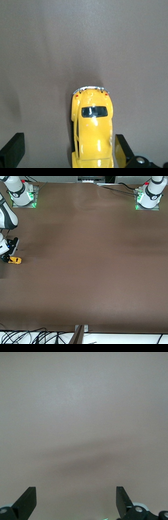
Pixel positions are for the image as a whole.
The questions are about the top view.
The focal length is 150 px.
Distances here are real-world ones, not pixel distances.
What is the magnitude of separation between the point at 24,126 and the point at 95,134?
0.085m

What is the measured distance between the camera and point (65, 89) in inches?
7.15

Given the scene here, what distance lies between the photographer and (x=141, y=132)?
0.198 metres

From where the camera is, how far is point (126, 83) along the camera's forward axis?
0.189 m

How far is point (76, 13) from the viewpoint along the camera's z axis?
0.175 meters

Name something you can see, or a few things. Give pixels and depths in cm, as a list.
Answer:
- yellow beetle car (93,140): 15.5 cm

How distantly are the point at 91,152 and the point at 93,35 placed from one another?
0.128 m

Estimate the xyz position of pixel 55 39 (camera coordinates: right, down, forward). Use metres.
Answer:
(-0.032, -0.051, 0.175)

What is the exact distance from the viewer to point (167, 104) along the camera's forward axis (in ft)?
0.649

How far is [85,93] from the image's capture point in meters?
0.170

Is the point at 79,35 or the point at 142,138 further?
the point at 142,138

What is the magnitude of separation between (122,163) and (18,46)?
0.155 m

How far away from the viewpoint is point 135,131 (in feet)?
0.645

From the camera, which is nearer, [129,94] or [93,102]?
[93,102]

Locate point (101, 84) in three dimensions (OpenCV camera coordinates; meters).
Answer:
(0.021, 0.001, 0.186)

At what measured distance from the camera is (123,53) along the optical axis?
0.185 m

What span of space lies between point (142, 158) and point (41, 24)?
0.528 ft
